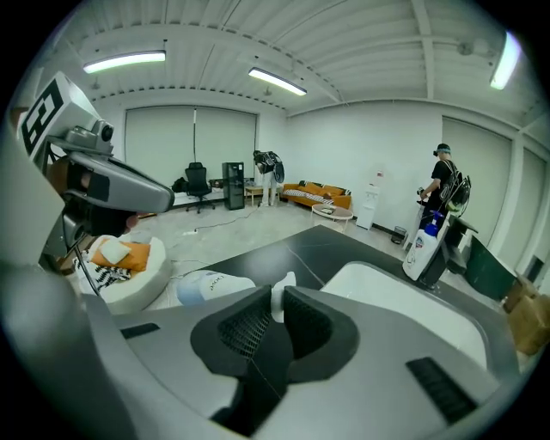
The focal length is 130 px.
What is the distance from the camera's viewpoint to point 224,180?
2.869 m

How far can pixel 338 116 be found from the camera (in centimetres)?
254.6

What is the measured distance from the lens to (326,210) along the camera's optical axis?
1.763 m

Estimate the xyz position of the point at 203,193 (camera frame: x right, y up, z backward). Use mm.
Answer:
(-1782, 699, -2831)

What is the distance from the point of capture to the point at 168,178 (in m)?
2.607

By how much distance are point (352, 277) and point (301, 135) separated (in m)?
4.338

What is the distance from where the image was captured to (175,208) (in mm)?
2828

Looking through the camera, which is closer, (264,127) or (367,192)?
(367,192)

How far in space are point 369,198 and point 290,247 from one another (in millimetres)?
2639

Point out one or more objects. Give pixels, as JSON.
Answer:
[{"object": "chair before wide shaded windows", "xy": [197, 179]}]

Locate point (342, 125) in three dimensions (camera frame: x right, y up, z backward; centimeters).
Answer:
(158.6, 239.8, -254.4)

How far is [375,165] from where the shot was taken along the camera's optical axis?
224.6 cm

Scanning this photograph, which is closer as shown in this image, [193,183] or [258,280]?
[258,280]

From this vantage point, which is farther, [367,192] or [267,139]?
[267,139]

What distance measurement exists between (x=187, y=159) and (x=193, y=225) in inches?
74.84

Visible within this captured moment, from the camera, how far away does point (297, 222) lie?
2560 millimetres

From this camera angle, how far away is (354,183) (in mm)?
2703

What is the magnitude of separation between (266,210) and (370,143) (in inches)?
111.27
